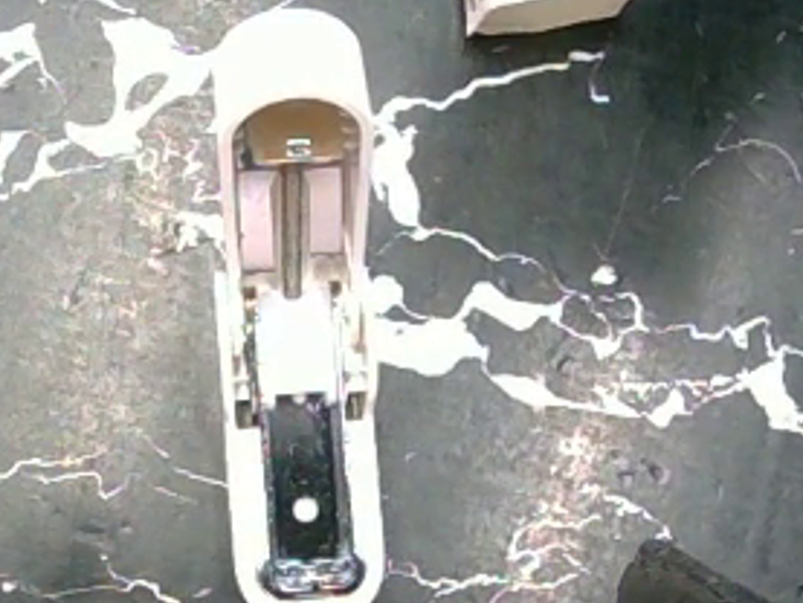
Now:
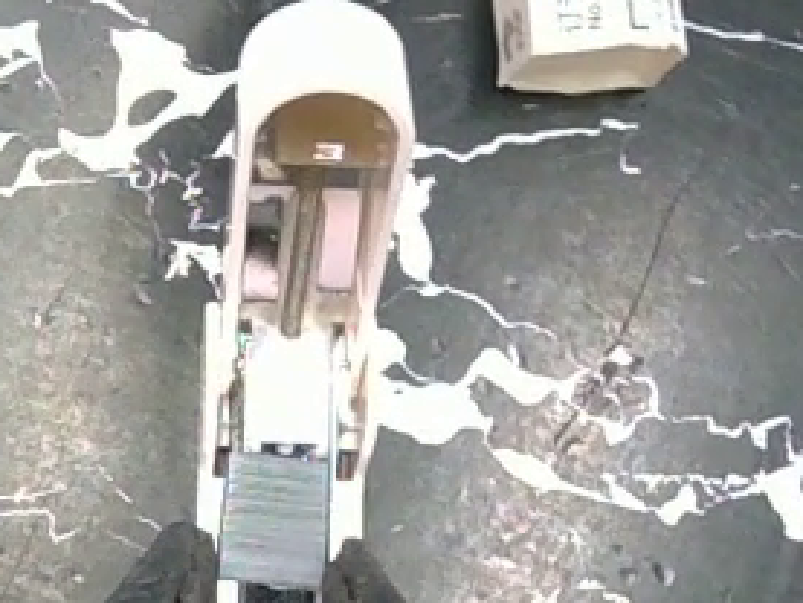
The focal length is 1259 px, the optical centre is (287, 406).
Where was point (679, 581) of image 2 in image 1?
[674, 478]
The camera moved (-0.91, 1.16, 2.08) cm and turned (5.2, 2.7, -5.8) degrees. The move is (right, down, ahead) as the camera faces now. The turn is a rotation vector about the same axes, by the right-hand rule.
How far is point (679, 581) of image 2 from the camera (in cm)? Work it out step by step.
Match in image 1: (674, 478)
Lens distortion: small
Without the rotation = (674, 478) rotated by (-5.2, -2.7, 5.8) degrees = (599, 628)
Shift in x = 599 − 679 = -80 px
Pixels from centre = 599 − 287 = 312 px
Depth = (focal length × move right − pixels from centre × move ahead) / shift = (1259 × (-0.91) − 312 × 2.08) / (-80) = (-1145.69 − 648.96) / (-80) = -1794.65 / (-80) = 22.4 cm
